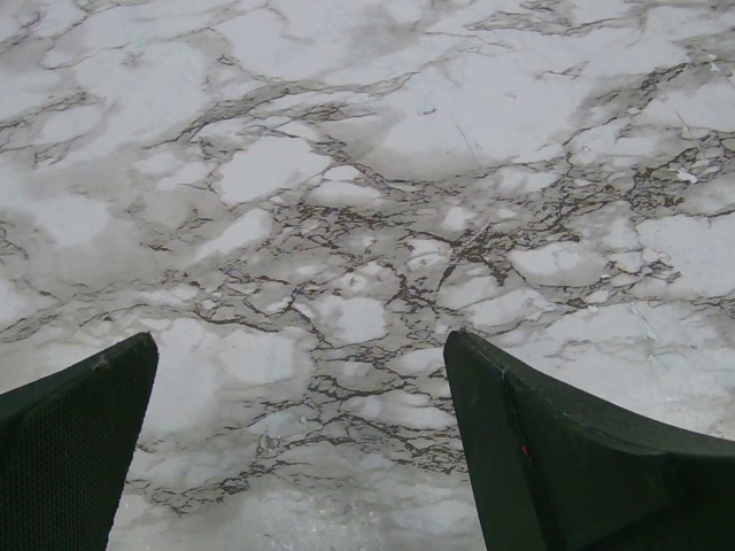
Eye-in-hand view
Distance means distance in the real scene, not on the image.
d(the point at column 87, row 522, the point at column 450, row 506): 11.8 centimeters
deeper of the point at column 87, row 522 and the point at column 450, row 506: The point at column 450, row 506
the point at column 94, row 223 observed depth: 23.5 centimeters
